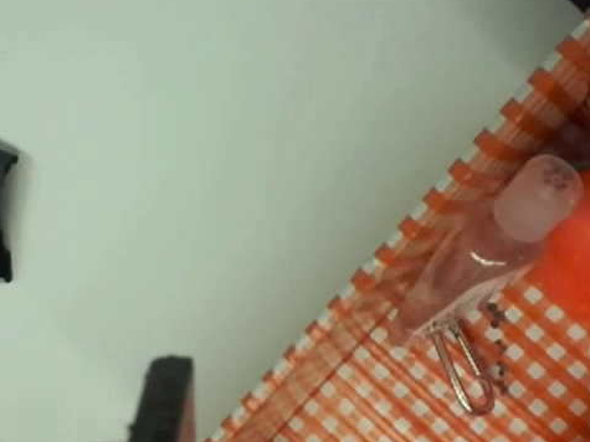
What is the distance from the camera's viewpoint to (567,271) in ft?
1.00

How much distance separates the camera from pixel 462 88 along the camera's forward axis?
1.138ft

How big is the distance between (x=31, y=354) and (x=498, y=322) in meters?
0.21

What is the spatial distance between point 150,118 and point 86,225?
0.06 meters

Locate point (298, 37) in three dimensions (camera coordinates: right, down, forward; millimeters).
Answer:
(1, -71, 357)

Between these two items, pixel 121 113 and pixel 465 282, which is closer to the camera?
pixel 465 282

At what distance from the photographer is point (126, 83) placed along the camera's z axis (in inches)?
14.83

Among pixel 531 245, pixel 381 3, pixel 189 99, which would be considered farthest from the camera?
pixel 189 99

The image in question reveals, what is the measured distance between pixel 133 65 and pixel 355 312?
15.3cm

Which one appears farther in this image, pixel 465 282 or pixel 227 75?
pixel 227 75

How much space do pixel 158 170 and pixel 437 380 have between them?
0.473ft

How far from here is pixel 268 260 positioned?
0.38 metres

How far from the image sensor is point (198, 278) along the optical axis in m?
0.39

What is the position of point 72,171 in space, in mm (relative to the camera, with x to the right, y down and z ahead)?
(-96, -21, 390)

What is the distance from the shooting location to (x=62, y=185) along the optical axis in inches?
15.45

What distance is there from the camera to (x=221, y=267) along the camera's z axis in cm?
38.3

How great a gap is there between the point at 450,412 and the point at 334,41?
15.6 cm

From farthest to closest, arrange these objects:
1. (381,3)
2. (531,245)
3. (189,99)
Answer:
(189,99)
(381,3)
(531,245)

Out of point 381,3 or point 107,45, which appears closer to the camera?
point 381,3

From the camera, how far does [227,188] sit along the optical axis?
37.5 cm

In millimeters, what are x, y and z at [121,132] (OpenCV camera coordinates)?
(-73, -37, 382)

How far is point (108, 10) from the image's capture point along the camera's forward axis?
1.221 feet

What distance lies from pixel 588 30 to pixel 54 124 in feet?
0.76
